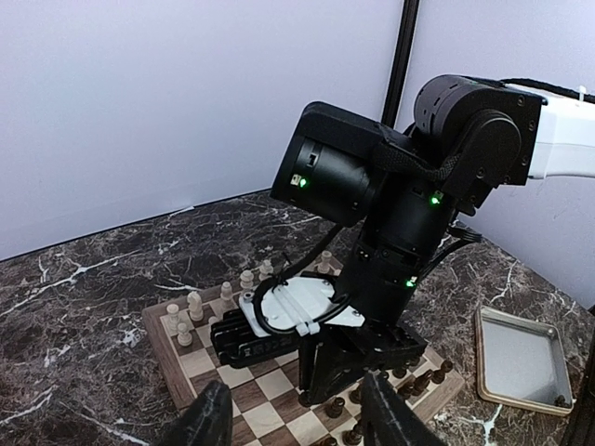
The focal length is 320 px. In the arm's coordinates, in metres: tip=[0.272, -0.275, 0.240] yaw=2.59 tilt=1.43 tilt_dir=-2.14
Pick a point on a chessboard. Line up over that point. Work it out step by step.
Chessboard: at (270, 417)
Where the gripper would land: below the picture
Offset right in the picture ≈ 0.003 m
Offset up in the picture ≈ 0.078 m
Picture right, in the arm's axes = (cos(yaw), sin(yaw)) = (cos(2.59), sin(2.59)) = (-0.852, 0.524)
Picture up, in the arm's axes = (-sin(yaw), cos(yaw)) = (-0.524, -0.852)
Move = offset right × picture right + offset up × picture up = 0.003 × (-0.852, 0.524) + 0.078 × (-0.524, -0.852) = (-0.043, -0.065) m
Target = tip + move = (0.272, -0.275) + (-0.043, -0.065) = (0.229, -0.340) m
Length of the move = √((-0.043)² + (-0.065)²) = 0.078 m
Already lined up (within 0.02 m)? 0.078 ≥ 0.02, so no
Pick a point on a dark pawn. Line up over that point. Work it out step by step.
Dark pawn: at (336, 408)
Where the gripper would land: below the picture
Offset right in the picture ≈ 0.065 m
Offset up in the picture ≈ 0.086 m
Picture right, in the arm's axes = (cos(yaw), sin(yaw)) = (cos(2.59), sin(2.59)) = (-0.852, 0.524)
Picture up, in the arm's axes = (-sin(yaw), cos(yaw)) = (-0.524, -0.852)
Move = offset right × picture right + offset up × picture up = 0.065 × (-0.852, 0.524) + 0.086 × (-0.524, -0.852) = (-0.100, -0.039) m
Target = tip + move = (0.272, -0.275) + (-0.100, -0.039) = (0.172, -0.314) m
Length of the move = √((-0.100)² + (-0.039)²) = 0.107 m
Already lined up (within 0.02 m)? 0.107 ≥ 0.02, so no
